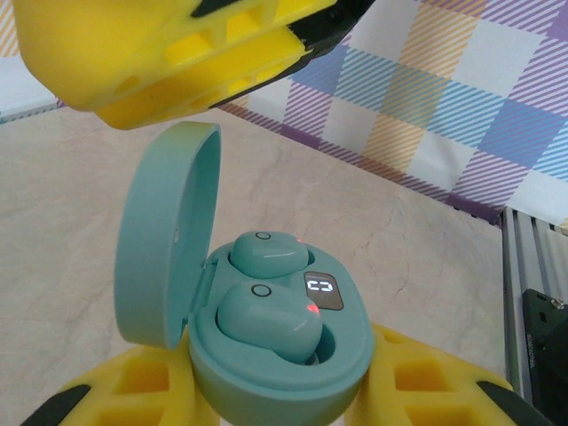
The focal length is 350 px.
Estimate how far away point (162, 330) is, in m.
0.058
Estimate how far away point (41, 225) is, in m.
0.366
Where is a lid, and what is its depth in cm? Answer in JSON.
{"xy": [164, 235], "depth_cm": 5.1}
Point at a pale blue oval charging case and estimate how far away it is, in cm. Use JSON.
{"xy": [240, 377], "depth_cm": 5.9}
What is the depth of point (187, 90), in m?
0.096
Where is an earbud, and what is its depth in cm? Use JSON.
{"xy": [261, 314], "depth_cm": 6.4}
